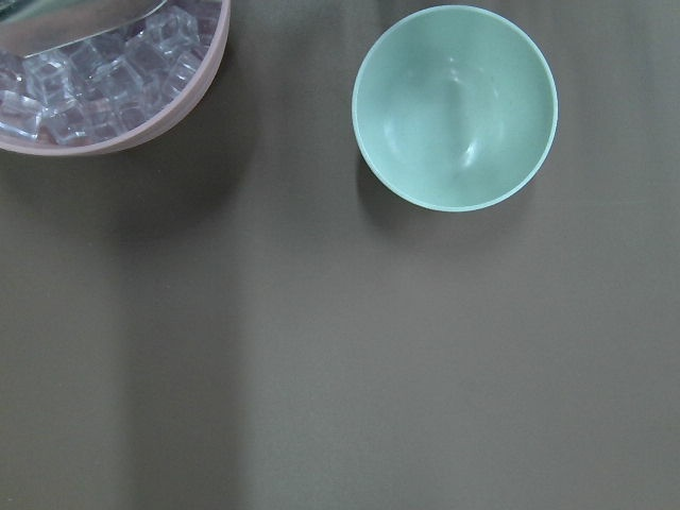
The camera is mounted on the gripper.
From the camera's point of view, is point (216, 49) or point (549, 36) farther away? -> point (549, 36)
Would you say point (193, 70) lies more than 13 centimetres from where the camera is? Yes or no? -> yes
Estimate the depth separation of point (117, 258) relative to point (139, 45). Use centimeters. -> 6.0 centimetres
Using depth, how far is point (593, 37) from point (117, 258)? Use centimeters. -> 40.1 centimetres
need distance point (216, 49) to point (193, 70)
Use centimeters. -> 3.6 centimetres
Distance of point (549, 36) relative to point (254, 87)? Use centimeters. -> 23.0 centimetres
